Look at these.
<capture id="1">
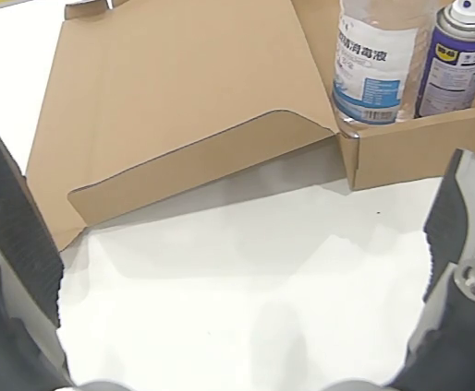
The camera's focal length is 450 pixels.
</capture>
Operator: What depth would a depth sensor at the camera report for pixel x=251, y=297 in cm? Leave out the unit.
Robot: 31.0
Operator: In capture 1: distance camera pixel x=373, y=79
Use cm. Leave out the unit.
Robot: 30.4
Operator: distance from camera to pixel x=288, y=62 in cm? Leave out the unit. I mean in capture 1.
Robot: 33.8
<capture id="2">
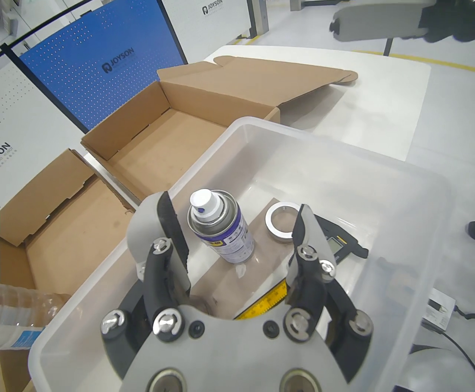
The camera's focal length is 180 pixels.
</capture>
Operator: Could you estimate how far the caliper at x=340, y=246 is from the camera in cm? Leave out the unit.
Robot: 18.1
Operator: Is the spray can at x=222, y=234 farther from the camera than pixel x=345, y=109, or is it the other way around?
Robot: pixel x=345, y=109
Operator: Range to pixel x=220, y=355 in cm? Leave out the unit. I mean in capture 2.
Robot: 5.2
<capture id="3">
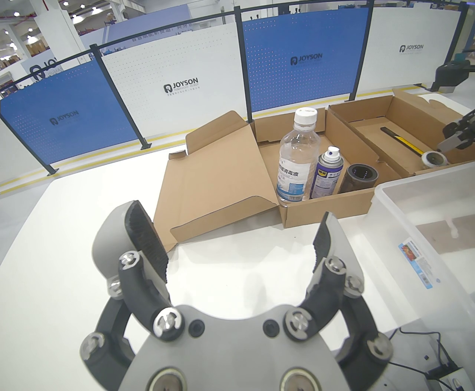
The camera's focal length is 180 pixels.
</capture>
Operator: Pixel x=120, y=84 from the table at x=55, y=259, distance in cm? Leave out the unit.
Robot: 231.3
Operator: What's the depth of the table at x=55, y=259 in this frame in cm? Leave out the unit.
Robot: 36.9
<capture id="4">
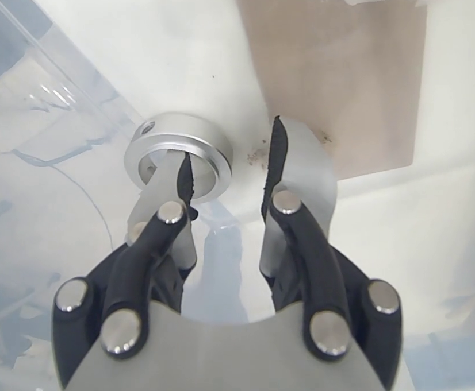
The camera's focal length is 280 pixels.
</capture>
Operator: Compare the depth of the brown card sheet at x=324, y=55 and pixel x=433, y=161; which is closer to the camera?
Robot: brown card sheet at x=324, y=55
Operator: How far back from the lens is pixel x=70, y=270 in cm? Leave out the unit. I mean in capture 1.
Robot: 33.8
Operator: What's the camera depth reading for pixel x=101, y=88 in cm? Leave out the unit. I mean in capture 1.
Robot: 43.2
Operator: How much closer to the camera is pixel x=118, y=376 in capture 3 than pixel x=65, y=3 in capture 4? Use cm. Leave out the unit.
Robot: 2.2
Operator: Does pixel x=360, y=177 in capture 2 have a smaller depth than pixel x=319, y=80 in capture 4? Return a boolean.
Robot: false
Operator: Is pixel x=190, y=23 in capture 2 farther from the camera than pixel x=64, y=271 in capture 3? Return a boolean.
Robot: true
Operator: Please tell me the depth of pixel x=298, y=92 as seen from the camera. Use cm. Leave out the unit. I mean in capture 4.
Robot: 10.3
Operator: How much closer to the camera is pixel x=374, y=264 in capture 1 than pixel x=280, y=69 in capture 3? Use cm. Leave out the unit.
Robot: 172.5
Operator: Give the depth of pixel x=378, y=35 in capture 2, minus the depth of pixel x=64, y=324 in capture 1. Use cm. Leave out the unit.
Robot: -22.0
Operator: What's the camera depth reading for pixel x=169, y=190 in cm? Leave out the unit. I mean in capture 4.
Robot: 10.0
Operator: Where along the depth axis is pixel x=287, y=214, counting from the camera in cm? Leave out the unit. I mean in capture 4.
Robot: 8.8
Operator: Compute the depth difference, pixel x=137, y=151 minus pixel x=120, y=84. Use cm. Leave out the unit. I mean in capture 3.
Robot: 41.7
